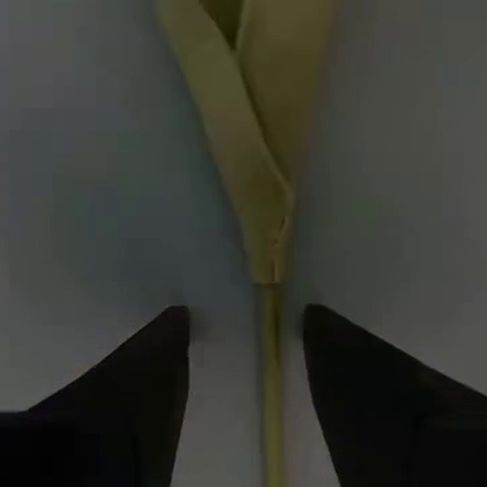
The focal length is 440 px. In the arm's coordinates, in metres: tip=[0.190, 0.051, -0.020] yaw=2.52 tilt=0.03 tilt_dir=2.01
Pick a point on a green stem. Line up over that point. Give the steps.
Green stem: at (271, 394)
Going straight down, the gripper lands at: (250, 319)
Gap right in the image ≈ 0.004 m
Gap up in the image ≈ -0.017 m
Image right, in the arm's axes = (cos(yaw), sin(yaw)) = (cos(2.52), sin(2.52)) = (-0.813, 0.582)
Image up, in the arm's axes = (-sin(yaw), cos(yaw)) = (-0.582, -0.813)
Move = gap right · image right + gap up · image up = 0.004 · (-0.813, 0.582) + (-0.017) · (-0.582, -0.813) = (0.007, 0.016) m
New position = tip + move = (0.190, 0.051) + (0.007, 0.016) = (0.197, 0.067) m
Distance to move = √(0.007² + 0.016²) = 0.017 m
Already lined up (within 0.02 m)? 0.017 < 0.02, so yes
